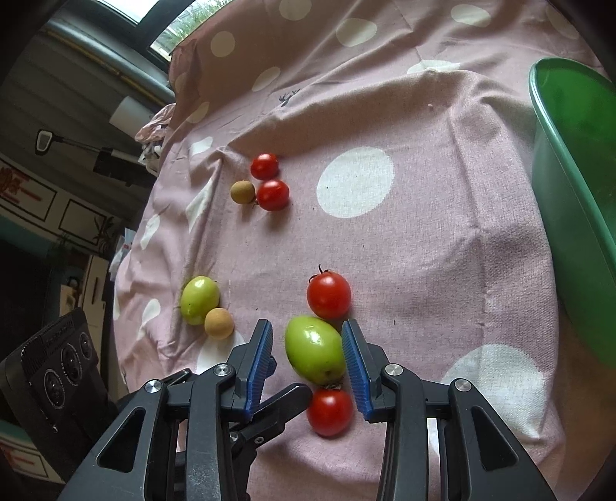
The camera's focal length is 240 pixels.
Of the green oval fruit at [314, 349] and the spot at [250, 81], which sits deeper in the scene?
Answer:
The spot at [250, 81].
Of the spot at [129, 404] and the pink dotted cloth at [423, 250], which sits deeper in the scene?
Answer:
The pink dotted cloth at [423, 250].
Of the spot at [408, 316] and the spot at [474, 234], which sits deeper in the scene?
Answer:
The spot at [408, 316].
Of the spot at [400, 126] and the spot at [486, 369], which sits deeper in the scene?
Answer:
The spot at [400, 126].
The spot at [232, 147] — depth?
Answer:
25.3 centimetres.
